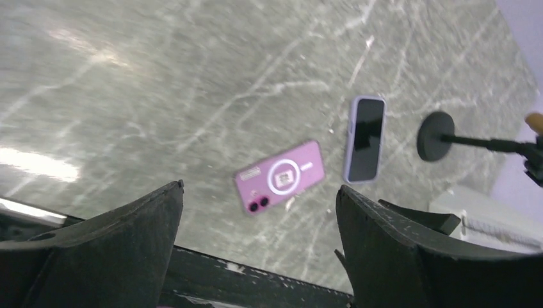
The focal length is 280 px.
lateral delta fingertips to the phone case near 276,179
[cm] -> right: 1.3
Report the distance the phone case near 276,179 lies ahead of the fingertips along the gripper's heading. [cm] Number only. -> 16.2
